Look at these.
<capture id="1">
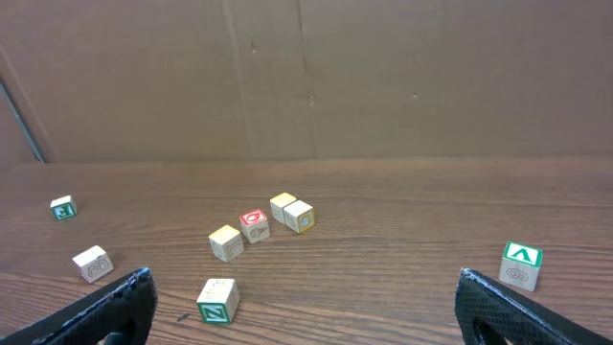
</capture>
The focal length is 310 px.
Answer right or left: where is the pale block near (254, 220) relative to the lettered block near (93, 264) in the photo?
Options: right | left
right
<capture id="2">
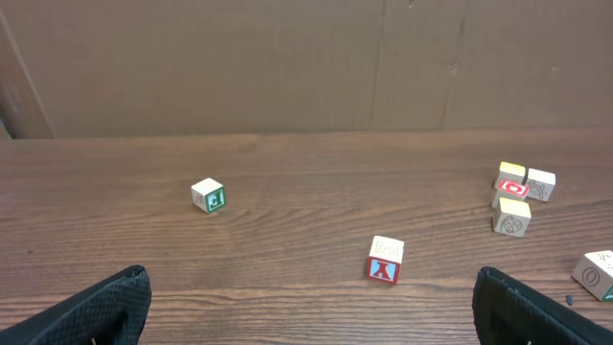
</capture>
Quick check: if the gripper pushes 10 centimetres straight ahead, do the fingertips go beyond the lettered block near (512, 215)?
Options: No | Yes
No
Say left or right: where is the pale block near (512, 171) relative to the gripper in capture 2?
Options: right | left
right
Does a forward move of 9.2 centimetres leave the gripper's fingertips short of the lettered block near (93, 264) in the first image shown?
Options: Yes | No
Yes
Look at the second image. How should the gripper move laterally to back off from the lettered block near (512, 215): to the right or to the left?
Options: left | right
left
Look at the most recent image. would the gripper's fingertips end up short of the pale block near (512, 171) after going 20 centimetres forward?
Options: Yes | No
Yes
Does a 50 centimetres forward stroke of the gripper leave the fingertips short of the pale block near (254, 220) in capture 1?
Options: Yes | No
No
